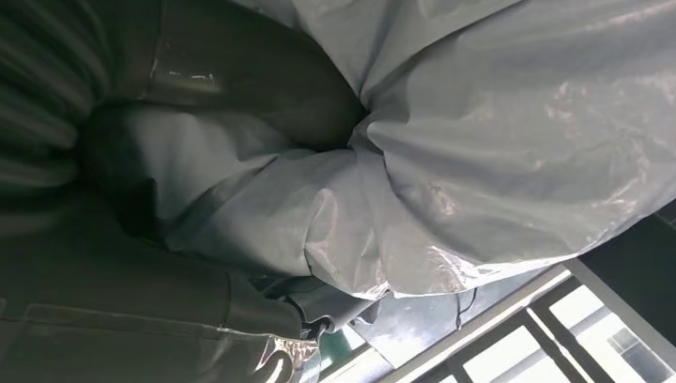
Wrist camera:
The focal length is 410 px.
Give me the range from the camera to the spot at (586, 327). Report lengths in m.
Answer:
2.936 metres.
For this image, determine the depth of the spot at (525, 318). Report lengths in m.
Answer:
Roughly 3.093 metres.
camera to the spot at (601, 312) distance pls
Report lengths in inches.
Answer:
Depth: 116.8 inches.
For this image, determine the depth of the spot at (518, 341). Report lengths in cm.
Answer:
Approximately 301.7 centimetres.
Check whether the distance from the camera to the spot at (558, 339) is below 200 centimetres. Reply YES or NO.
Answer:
NO
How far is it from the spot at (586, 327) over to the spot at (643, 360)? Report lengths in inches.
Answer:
~15.5 inches
